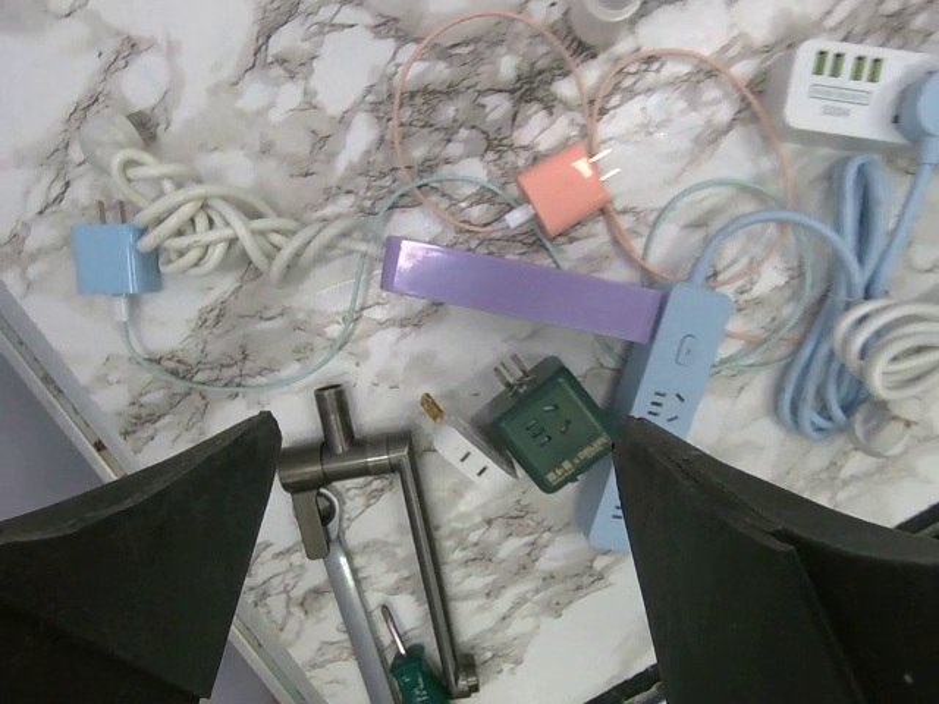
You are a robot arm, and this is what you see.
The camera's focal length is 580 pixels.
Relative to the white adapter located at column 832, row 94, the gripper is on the left.
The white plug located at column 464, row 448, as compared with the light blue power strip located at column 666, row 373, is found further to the left in the image.
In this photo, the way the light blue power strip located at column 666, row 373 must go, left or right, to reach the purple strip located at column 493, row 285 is left.
